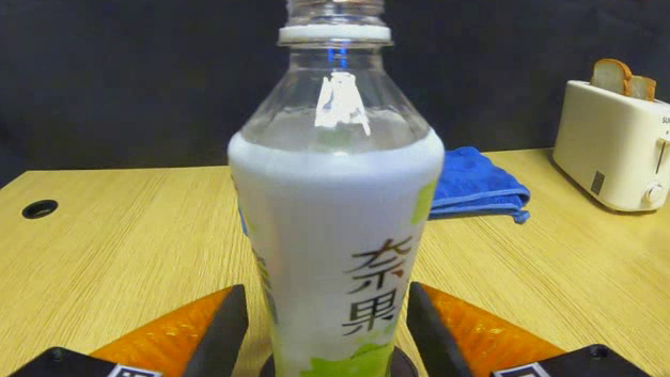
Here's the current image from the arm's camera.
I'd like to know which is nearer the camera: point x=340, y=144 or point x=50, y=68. Point x=340, y=144
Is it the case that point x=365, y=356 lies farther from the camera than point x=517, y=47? No
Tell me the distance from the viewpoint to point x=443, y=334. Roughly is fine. 11 cm
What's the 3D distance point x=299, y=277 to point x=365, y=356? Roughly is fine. 5 cm
